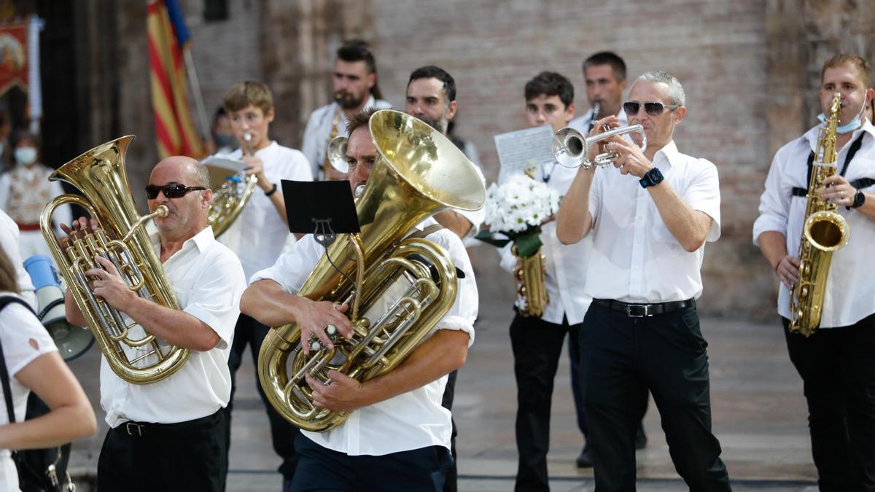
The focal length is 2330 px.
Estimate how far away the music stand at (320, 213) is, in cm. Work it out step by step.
Endpoints: (285, 213), (357, 213)
Physical span ~ 21.9 cm
Apparent span = 357 - 285 = 72 px
Distance = focal length * physical span / apparent span = 2330 * 21.9 / 72 = 708.7 cm
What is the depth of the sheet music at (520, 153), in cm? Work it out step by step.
Endpoints: (495, 145), (554, 132)
Physical span ~ 32.5 cm
Apparent span = sqrt((554 - 495)**2 + (145 - 132)**2) = 60 px
Distance = focal length * physical span / apparent span = 2330 * 32.5 / 60 = 1262.1 cm
